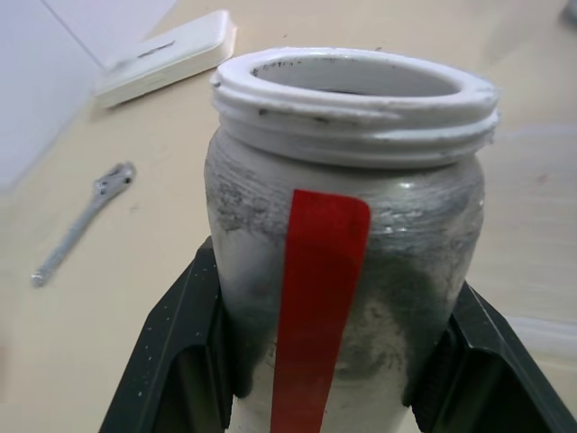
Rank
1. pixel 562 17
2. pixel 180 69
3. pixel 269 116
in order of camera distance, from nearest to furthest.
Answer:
1. pixel 269 116
2. pixel 562 17
3. pixel 180 69

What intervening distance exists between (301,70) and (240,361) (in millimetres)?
56

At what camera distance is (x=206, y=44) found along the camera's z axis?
391mm

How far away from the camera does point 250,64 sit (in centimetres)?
6.2

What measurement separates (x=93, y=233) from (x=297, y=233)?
11.89 inches

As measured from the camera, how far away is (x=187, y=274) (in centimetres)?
7.0

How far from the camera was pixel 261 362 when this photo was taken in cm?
6.1

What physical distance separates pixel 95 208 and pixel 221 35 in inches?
9.13

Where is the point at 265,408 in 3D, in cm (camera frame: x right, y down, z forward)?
(-0.4, 3.6, 6.7)

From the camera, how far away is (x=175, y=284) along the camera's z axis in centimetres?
6.8

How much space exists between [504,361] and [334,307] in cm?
2.9

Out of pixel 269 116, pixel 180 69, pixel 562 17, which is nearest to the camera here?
pixel 269 116

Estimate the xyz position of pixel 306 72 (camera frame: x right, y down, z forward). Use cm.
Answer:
(0.3, -2.8, 6.7)

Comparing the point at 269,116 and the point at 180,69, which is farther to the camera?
the point at 180,69

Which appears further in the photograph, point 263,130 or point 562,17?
point 562,17

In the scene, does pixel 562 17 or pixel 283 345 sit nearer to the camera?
pixel 283 345

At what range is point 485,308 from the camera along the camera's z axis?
6.6cm

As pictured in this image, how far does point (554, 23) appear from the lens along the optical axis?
25.6 cm

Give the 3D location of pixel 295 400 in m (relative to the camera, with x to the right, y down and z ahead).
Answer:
(0.001, 0.033, 0.063)

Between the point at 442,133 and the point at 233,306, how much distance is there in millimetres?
43

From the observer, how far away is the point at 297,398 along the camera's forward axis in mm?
62

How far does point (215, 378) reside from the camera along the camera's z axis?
6.1 centimetres

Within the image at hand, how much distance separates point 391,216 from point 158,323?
0.04 meters
